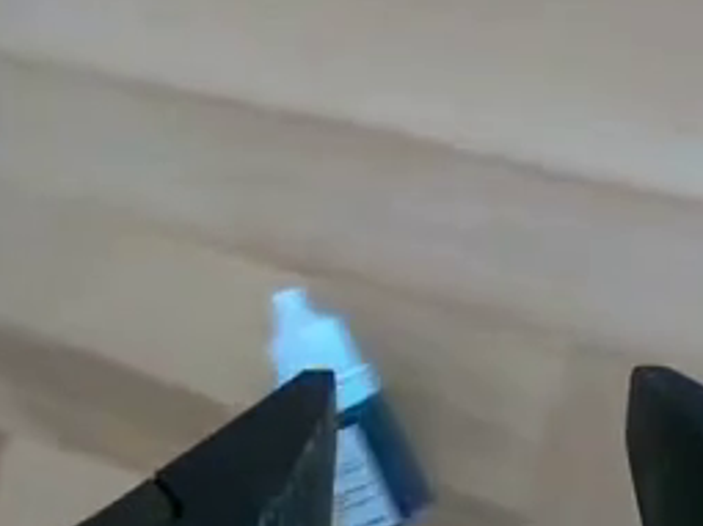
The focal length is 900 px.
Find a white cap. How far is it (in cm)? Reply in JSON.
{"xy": [315, 342], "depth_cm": 17.8}
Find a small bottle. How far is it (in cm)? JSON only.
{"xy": [381, 488], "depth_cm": 17.1}
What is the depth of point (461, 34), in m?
0.181
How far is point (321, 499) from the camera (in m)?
0.093
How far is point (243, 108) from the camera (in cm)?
18.3
